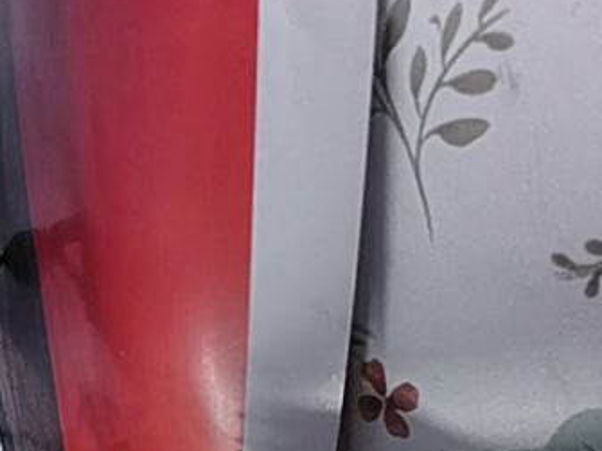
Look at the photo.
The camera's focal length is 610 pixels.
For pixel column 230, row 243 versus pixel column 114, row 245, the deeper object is pixel column 114, row 245.
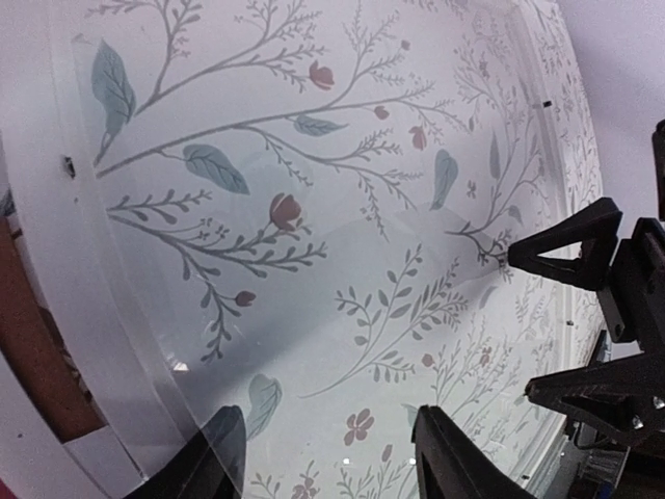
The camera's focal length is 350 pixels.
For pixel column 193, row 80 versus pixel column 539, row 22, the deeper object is pixel column 539, row 22.
